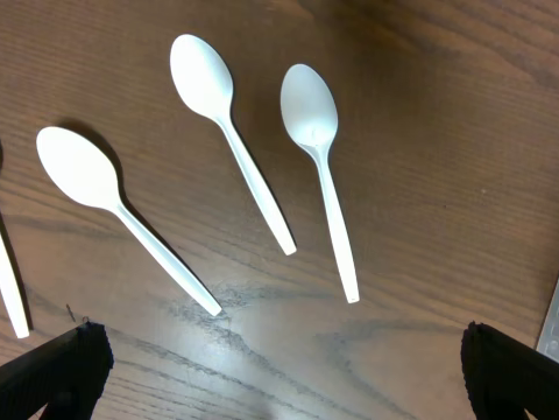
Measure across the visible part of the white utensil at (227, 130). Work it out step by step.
True span ~ 16.8 cm
Edges: (180, 35), (289, 253)
Apparent span = sqrt((289 - 180)**2 + (253 - 35)**2) = 244 px
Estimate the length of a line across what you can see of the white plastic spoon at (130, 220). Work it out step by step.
True span ~ 17.5 cm
Edges: (41, 130), (220, 310)
Apparent span = sqrt((220 - 41)**2 + (310 - 130)**2) = 254 px
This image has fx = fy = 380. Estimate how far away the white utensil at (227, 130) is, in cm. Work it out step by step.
Depth = focal length * true span / apparent span = 380 * 16.8 / 244 = 26.2 cm
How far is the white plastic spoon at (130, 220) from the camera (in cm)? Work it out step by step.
Depth = focal length * true span / apparent span = 380 * 17.5 / 254 = 26.2 cm
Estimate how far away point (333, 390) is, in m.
0.27
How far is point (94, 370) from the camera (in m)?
0.09
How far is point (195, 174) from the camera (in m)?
0.26
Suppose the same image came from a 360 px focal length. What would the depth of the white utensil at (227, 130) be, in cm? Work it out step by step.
Depth = focal length * true span / apparent span = 360 * 16.8 / 244 = 24.8 cm
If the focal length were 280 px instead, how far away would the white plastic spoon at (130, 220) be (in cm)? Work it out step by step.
Depth = focal length * true span / apparent span = 280 * 17.5 / 254 = 19.3 cm
